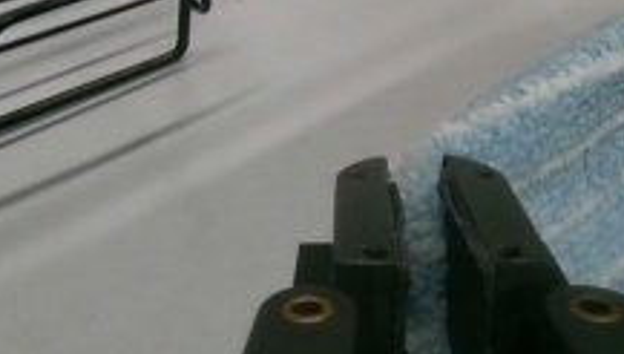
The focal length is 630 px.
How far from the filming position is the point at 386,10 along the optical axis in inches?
10.65

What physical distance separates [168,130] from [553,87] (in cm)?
13.8

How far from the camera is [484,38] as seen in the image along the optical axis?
0.888ft

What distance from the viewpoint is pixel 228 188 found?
0.203 metres

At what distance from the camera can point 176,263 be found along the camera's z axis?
0.608ft

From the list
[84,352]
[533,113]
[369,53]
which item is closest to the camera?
[533,113]

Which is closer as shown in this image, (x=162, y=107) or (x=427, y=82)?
(x=162, y=107)

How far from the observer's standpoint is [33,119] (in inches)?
8.17

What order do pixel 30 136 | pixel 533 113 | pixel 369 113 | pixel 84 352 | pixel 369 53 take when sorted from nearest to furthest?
pixel 533 113
pixel 84 352
pixel 30 136
pixel 369 113
pixel 369 53

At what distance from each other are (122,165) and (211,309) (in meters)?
0.057

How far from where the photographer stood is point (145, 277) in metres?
0.181

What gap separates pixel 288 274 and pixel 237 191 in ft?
0.110

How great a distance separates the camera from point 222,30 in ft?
0.808

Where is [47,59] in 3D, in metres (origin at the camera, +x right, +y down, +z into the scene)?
(-0.092, -0.041, 0.223)

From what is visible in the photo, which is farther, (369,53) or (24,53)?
(369,53)

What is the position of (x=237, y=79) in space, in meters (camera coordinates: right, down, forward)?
(-0.027, -0.036, 0.232)

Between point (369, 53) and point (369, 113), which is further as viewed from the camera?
point (369, 53)

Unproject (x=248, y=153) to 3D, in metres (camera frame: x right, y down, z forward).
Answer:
(-0.021, -0.008, 0.213)

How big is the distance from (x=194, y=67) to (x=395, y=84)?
0.252 ft

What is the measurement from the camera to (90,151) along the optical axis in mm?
204

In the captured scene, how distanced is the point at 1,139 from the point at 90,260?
5.2cm

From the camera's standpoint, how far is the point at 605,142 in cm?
11.3

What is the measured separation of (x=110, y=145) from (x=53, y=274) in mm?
48
